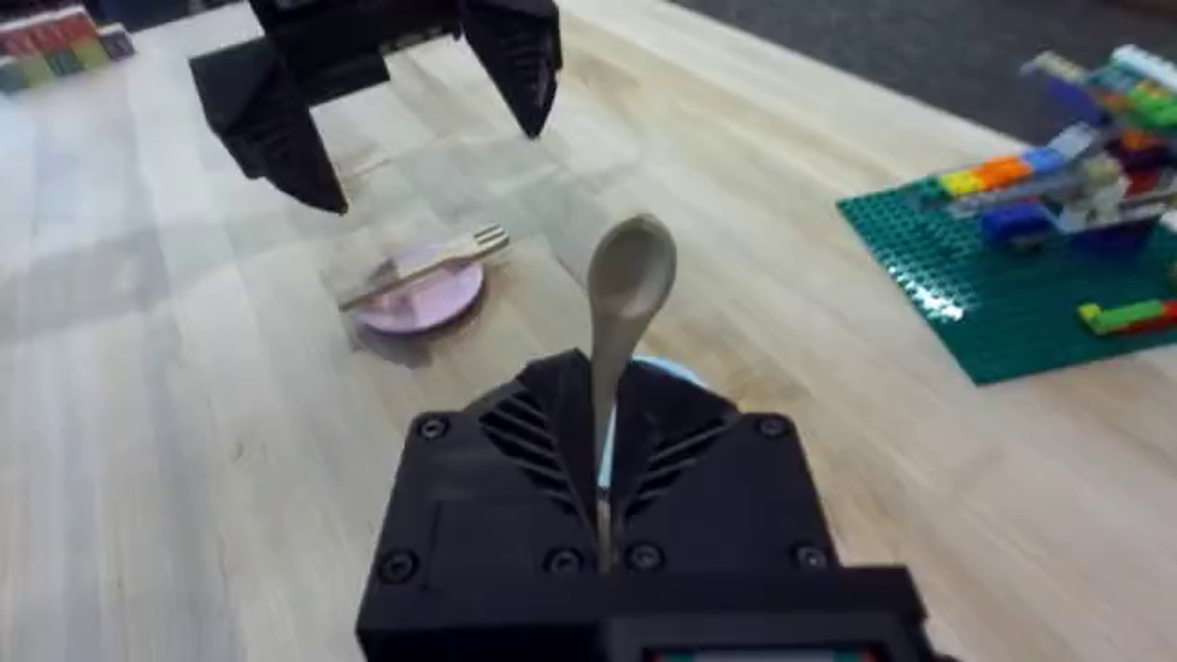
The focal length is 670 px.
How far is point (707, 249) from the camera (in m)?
0.424
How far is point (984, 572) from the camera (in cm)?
26.2
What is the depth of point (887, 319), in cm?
36.3
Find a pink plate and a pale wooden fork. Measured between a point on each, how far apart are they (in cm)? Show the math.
Pink plate: pixel (418, 306), depth ≈ 41.0 cm
Pale wooden fork: pixel (488, 239), depth ≈ 43.8 cm
Gap across the image ≈ 5.8 cm
Depth gap = 43.8 - 41.0 = 2.8 cm
Straight-line distance = √(gap across the image² + depth gap²) = √(5.8² + 2.8²) = 6.4 cm
